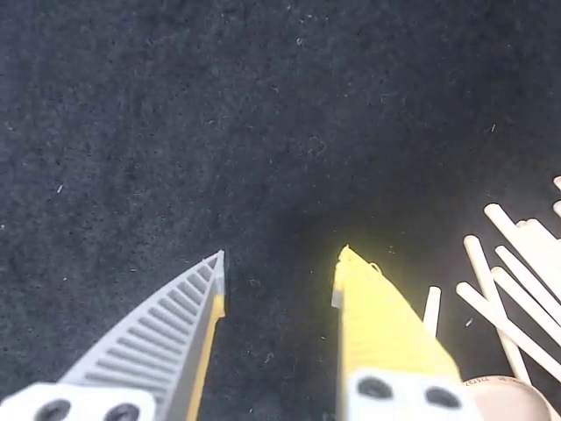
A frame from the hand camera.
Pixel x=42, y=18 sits 5.2 inches from the camera.
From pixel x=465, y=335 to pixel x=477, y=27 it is 4.7 inches.
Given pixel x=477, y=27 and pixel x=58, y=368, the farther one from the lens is pixel x=58, y=368.
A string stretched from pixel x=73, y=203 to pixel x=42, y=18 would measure 2.5 inches.
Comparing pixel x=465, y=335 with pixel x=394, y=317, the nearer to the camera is pixel x=394, y=317.
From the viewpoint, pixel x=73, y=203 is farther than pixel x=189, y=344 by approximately 2.1 inches.
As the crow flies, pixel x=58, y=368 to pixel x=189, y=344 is 4.0 inches.
